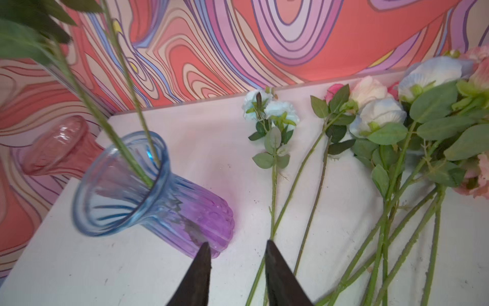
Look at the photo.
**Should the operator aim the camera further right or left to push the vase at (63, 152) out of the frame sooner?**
right

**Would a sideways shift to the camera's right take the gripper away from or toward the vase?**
away from

